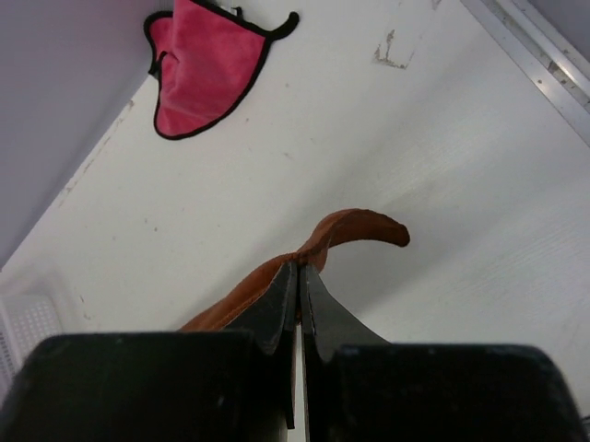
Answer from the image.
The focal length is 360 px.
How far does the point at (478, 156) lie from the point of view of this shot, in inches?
Its depth is about 15.4 in.
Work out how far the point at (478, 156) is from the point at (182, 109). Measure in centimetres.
37.9 cm
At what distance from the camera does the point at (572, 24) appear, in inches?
It's 14.0 in away.
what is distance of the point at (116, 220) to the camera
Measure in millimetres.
It's 647 mm away.
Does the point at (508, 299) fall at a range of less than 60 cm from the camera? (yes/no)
yes
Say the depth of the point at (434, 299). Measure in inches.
Roughly 16.7 in from the viewpoint.
